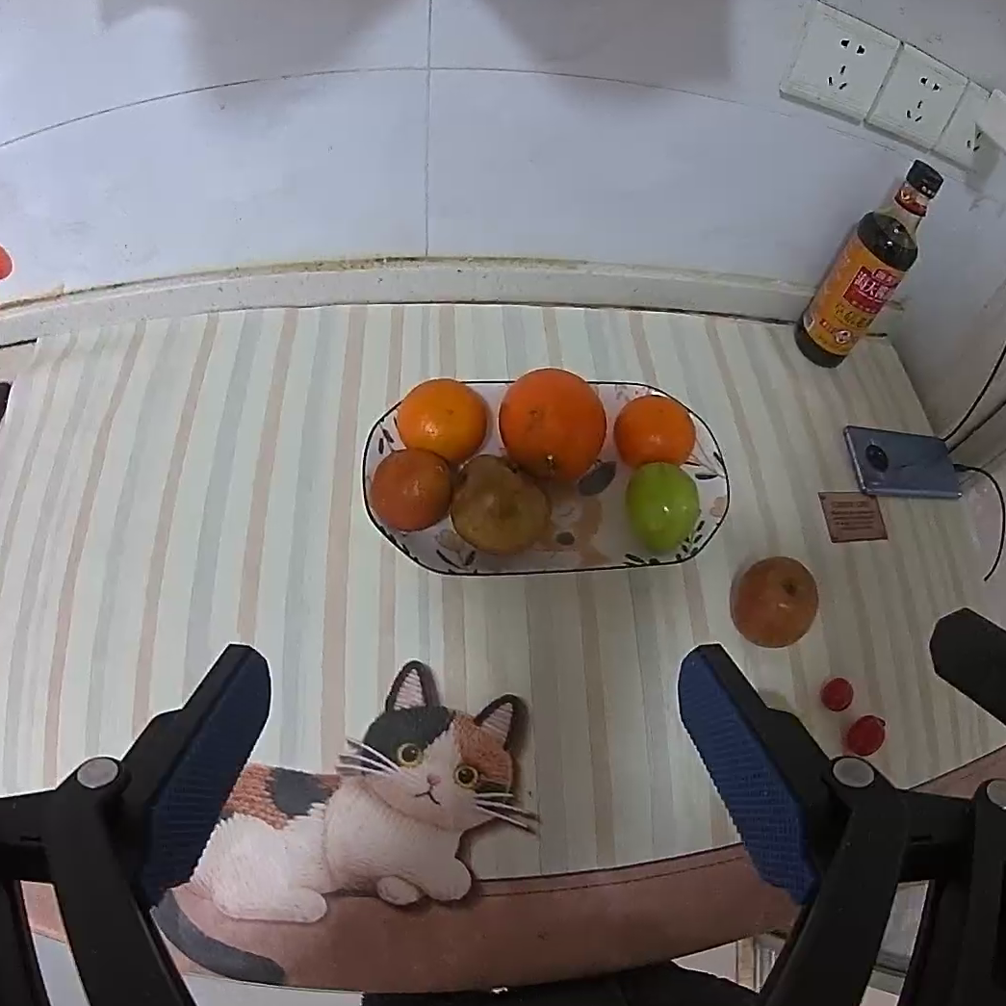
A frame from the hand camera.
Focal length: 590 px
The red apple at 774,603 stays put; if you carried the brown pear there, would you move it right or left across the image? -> right
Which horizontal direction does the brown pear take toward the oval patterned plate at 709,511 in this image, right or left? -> right
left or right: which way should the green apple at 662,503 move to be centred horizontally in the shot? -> left
